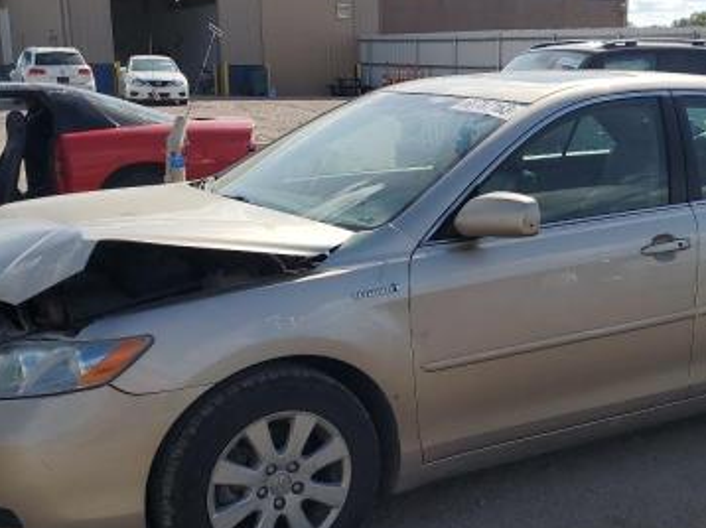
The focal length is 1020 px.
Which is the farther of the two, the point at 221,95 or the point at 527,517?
the point at 221,95

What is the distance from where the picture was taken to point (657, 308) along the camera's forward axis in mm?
3892

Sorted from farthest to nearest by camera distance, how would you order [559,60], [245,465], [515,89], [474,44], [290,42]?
1. [290,42]
2. [474,44]
3. [559,60]
4. [515,89]
5. [245,465]

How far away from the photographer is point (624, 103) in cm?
406

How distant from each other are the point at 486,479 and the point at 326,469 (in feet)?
3.31

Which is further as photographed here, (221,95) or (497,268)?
(221,95)

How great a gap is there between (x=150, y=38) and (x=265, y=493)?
1800 inches

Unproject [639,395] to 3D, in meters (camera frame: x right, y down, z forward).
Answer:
(1.14, 0.52, 3.95)

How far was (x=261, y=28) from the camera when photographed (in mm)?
40131

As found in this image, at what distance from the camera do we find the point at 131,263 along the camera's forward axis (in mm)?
3437

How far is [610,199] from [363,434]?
54.0 inches

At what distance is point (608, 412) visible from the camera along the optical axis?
3899mm

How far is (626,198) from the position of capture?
155 inches

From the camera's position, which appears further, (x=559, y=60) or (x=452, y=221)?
(x=559, y=60)

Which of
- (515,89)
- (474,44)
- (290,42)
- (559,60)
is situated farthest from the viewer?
(290,42)

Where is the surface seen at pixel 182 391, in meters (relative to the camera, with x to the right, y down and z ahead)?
(-0.51, 0.38, 3.08)

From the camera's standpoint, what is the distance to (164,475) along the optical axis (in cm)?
312

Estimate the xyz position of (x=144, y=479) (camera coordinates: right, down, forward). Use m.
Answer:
(-0.62, 0.65, 3.09)

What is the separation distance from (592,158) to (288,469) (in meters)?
1.70

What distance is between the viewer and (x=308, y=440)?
3.33 m

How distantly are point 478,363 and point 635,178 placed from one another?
3.50 ft

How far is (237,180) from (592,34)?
78.7 feet

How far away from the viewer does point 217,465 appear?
3.17 metres
